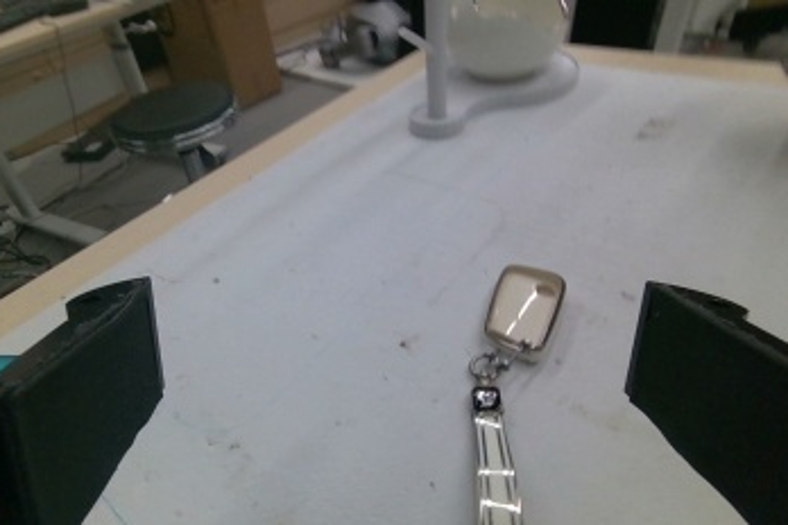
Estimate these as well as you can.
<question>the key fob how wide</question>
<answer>4.0 cm</answer>
